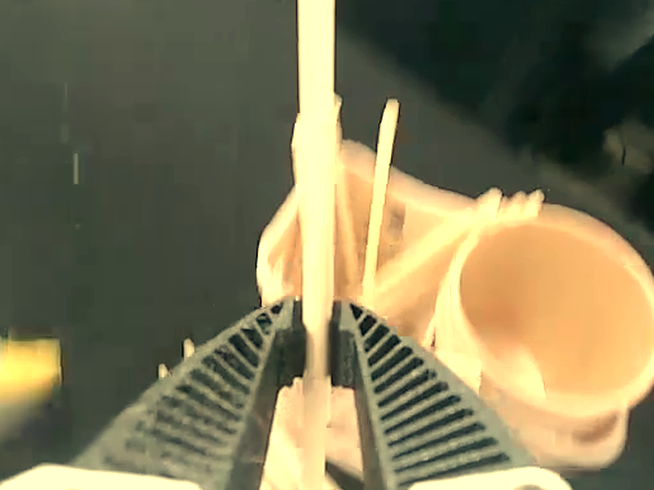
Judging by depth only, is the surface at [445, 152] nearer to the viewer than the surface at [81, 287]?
no

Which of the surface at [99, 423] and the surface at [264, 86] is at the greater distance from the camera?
surface at [264, 86]

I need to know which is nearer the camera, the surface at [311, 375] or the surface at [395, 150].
surface at [311, 375]

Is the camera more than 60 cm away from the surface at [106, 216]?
no

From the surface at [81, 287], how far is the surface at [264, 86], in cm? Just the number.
19.8

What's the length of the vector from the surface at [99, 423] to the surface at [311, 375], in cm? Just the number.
24.1

